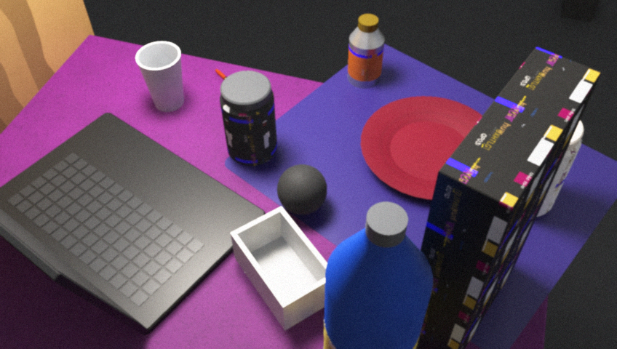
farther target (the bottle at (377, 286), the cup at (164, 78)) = The cup.
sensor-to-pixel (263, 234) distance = 78.9 cm.
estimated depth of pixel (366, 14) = 94.6 cm.
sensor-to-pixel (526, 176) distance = 46.8 cm.
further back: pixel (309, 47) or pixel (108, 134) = Pixel (309, 47).
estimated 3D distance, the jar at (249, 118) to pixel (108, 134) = 24.4 cm.
